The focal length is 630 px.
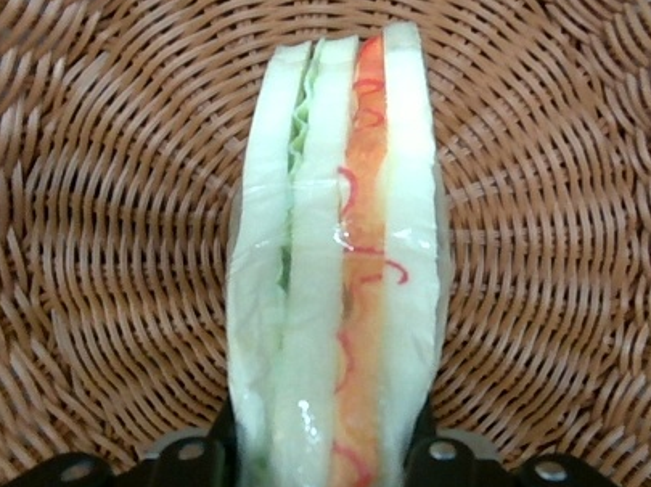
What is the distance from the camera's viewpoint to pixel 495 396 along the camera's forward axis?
22.7 cm

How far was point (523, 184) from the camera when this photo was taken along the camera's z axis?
0.211m

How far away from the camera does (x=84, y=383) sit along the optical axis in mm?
240

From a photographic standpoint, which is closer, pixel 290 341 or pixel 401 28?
pixel 290 341

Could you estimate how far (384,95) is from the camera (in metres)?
0.160

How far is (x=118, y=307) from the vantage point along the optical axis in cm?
23.4

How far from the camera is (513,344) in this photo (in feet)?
0.731

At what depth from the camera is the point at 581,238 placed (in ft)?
0.696

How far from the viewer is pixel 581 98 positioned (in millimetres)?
206

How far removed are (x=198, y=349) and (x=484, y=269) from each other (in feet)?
0.353

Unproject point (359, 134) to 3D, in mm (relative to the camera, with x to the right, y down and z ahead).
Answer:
(9, -27, 155)

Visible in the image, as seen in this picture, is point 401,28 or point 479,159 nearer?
point 401,28

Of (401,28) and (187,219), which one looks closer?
(401,28)

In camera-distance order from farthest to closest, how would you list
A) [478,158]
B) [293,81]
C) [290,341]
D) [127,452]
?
[127,452] > [478,158] > [293,81] > [290,341]

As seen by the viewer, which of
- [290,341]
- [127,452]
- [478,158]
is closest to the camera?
[290,341]

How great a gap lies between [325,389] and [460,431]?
103 mm

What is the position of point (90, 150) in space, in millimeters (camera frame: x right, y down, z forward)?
(-82, -33, 225)

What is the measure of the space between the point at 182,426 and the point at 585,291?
154 mm

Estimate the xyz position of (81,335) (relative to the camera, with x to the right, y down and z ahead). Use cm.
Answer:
(-8.9, 3.3, 23.9)

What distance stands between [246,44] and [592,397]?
176 millimetres

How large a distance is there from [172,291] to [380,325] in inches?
4.58

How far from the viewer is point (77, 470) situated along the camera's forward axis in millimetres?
118

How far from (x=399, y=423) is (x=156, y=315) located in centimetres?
13.1
